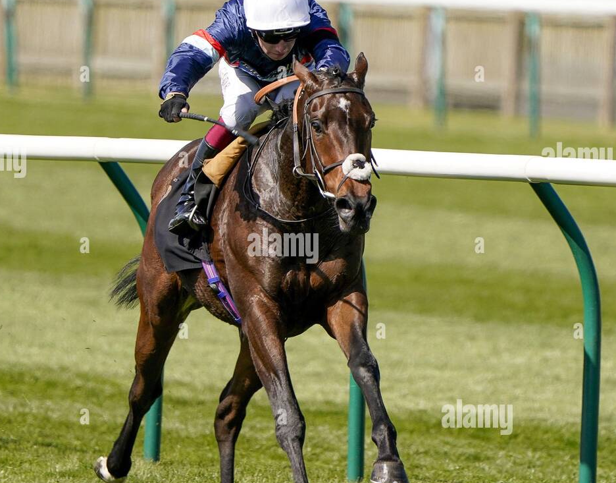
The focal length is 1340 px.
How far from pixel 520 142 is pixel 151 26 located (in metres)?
7.80

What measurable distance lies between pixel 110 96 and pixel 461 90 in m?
5.95

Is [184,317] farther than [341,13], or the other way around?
[341,13]

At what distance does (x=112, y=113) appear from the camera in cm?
1999

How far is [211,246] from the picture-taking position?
516 centimetres

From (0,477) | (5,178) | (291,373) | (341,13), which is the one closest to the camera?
(0,477)

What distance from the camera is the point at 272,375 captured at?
4734 mm

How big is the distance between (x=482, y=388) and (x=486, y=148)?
9.82 meters

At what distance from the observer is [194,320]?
35.4 ft

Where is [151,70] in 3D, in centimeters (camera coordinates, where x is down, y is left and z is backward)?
(-301, 277, -2371)

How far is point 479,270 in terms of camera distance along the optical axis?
1249 centimetres

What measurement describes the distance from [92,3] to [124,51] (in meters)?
1.09

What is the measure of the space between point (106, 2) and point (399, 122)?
5.99 metres

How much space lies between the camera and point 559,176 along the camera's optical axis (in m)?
4.99

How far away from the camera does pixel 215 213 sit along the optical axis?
17.0 feet

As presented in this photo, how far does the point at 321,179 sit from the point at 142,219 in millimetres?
1912

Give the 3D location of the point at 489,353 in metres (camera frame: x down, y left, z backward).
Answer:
(0.79, -1.28, -9.45)

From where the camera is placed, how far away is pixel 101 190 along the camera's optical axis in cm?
1574

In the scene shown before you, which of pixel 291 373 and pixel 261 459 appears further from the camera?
pixel 291 373

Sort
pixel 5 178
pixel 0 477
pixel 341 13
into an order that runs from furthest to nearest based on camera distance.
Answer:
1. pixel 341 13
2. pixel 5 178
3. pixel 0 477

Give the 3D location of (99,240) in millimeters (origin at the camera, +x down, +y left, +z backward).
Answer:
(-7, 2079, -13312)

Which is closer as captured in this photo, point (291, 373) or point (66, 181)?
point (291, 373)

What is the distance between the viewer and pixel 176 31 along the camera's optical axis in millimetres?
23564
